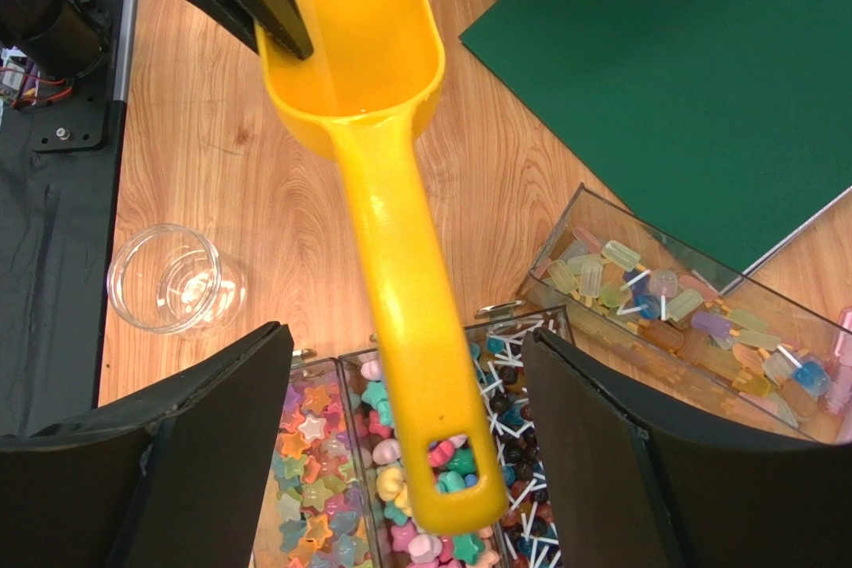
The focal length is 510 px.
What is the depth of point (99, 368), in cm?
42.7
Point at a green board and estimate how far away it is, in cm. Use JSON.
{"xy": [730, 105], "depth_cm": 40.7}
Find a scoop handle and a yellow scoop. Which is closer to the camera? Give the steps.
Scoop handle: pixel (435, 401), depth ≈ 12.1 cm
Yellow scoop: pixel (355, 95), depth ≈ 19.8 cm
Comparison: 12.1 < 19.8
Closer to the camera: scoop handle
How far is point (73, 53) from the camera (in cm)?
46.0
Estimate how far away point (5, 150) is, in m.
0.48
